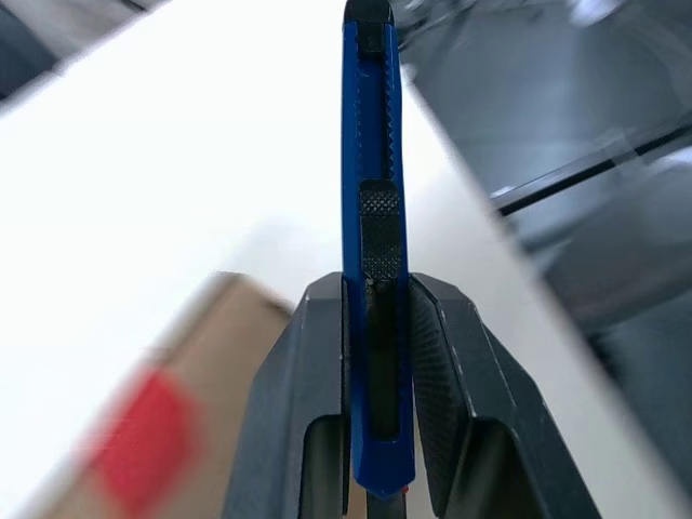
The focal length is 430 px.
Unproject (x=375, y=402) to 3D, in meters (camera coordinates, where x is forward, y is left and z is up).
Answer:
(0.087, -0.006, -0.029)

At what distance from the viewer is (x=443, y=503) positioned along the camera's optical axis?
0.219 ft

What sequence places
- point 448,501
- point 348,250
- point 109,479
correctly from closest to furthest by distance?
point 448,501
point 348,250
point 109,479

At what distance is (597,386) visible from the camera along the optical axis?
16.6 centimetres

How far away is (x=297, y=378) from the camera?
6.2cm

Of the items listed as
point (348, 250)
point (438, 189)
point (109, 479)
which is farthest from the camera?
point (438, 189)

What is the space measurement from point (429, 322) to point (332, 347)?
2.0 centimetres

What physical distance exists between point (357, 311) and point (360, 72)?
59 millimetres

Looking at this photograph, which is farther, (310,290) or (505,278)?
(505,278)

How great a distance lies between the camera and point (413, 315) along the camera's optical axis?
0.283 feet

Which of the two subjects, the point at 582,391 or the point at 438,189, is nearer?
the point at 582,391

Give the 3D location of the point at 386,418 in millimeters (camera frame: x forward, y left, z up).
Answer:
(87, -9, -32)

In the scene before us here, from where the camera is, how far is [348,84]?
0.337 feet

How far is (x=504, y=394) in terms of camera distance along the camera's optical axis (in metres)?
0.06

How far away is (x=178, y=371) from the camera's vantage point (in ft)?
0.58

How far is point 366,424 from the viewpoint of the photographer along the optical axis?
0.284ft

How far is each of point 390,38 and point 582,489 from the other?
10.1cm

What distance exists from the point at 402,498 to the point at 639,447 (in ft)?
0.36

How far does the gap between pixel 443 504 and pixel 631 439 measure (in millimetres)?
125

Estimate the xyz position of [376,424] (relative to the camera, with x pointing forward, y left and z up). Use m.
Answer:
(0.087, -0.007, -0.033)

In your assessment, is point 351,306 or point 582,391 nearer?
point 351,306

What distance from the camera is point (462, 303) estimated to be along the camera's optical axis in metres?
0.08
